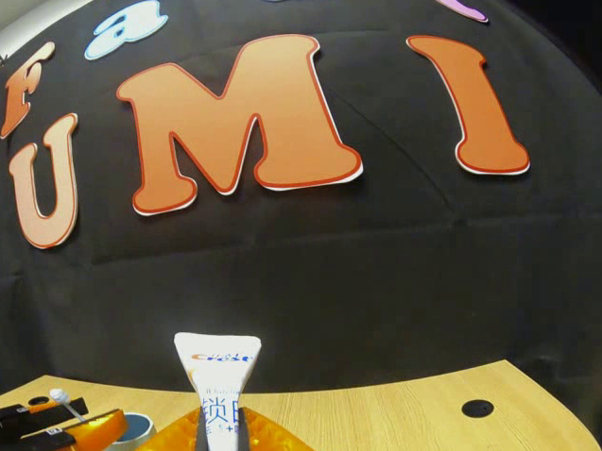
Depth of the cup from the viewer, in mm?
Approximately 221 mm.
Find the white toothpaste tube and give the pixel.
(x=219, y=375)
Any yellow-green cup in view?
no
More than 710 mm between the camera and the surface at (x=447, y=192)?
no
